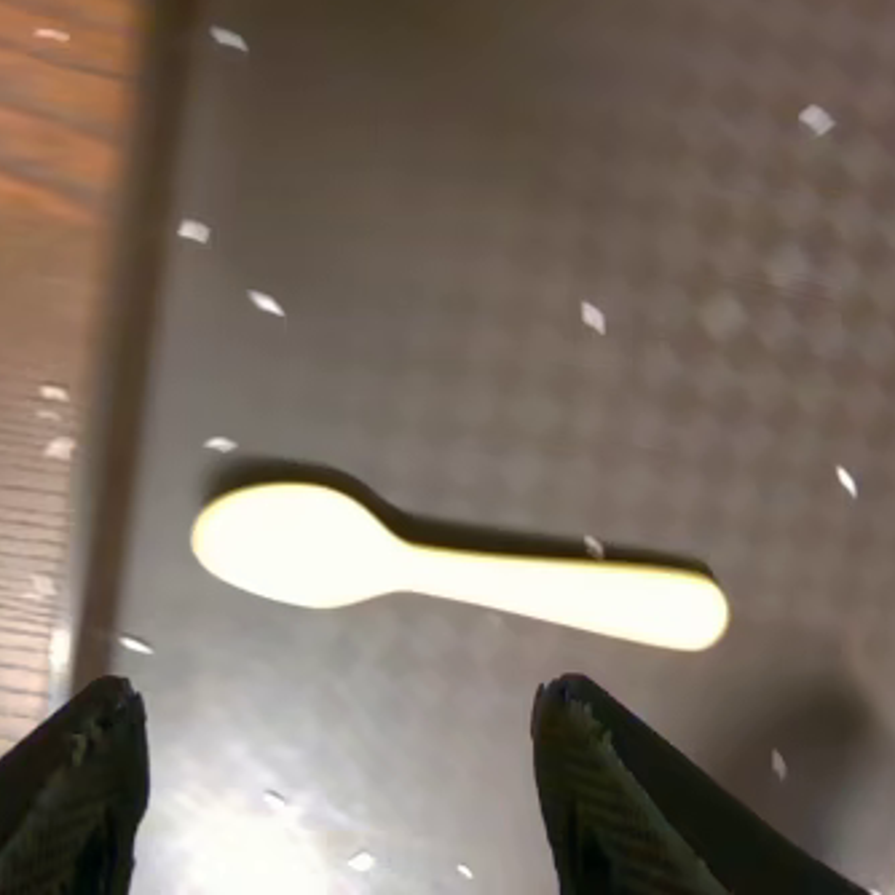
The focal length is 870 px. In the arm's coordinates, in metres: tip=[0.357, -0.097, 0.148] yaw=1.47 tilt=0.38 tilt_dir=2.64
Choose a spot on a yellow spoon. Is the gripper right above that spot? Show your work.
Yellow spoon: at (288, 537)
Where the gripper would land: (246, 474)
Error right in the picture ≈ 0.012 m
Error up in the picture ≈ -0.016 m
Picture right, in the arm's axes = (cos(yaw), sin(yaw)) = (cos(1.47), sin(1.47)) = (0.101, 0.995)
Picture up, in the arm's axes = (-sin(yaw), cos(yaw)) = (-0.995, 0.101)
Move = error right × picture right + error up × picture up = 0.012 × (0.101, 0.995) + (-0.016) × (-0.995, 0.101) = (0.017, 0.010) m
Goal = tip + move = (0.357, -0.097) + (0.017, 0.010) = (0.374, -0.087) m
Distance to move = √(0.017² + 0.010²) = 0.01972 m
Lined up (within 0.02 m)? 0.01972 < 0.02, so yes
